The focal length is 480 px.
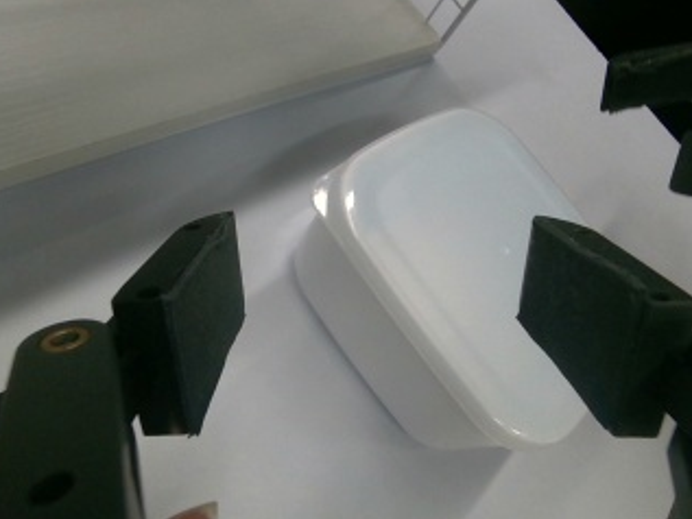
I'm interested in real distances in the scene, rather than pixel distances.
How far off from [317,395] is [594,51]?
1.446ft

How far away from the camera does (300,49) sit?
0.252 meters

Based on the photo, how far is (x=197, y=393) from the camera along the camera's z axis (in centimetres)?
8.3

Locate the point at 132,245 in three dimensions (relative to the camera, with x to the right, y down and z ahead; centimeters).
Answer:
(-8.4, -0.6, 18.7)

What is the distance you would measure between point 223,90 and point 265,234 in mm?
70

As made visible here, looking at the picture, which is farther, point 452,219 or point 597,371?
point 452,219

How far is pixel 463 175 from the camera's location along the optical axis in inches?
7.48

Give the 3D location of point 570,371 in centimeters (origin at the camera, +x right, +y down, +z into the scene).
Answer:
(4.3, 2.2, 9.0)

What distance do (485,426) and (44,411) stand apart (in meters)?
0.128

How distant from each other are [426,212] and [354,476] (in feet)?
0.352

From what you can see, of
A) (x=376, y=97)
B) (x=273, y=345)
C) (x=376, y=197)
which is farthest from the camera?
(x=376, y=97)

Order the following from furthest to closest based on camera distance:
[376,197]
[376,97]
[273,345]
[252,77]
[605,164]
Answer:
[605,164]
[376,97]
[252,77]
[273,345]
[376,197]

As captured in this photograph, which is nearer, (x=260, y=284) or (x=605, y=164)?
(x=260, y=284)

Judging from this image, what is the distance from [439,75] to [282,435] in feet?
0.842

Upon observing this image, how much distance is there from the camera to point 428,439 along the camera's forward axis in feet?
0.622

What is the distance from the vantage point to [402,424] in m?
0.195

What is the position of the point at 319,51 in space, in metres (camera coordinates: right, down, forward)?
(-0.014, -0.114, 0.258)

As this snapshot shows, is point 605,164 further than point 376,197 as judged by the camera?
Yes

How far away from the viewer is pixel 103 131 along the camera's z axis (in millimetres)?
186

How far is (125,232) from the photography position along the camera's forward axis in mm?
188

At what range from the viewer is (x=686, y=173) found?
0.520 ft

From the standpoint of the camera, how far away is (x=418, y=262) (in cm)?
16.2

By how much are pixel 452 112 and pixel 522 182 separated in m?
0.043
